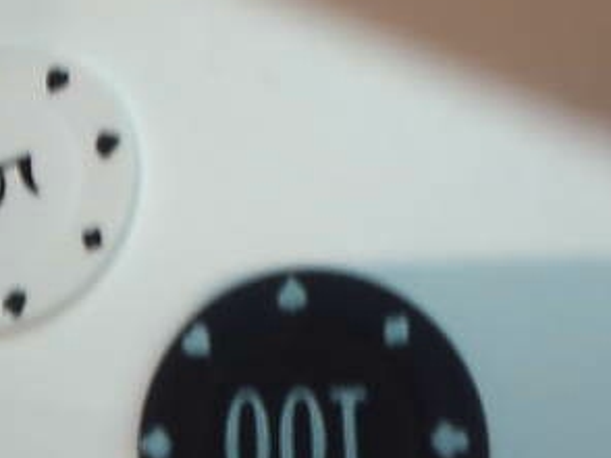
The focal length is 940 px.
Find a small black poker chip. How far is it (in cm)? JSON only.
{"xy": [316, 454], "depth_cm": 10.4}
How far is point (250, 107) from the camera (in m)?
0.119
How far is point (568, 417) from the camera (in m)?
0.099
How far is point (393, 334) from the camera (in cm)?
10.5
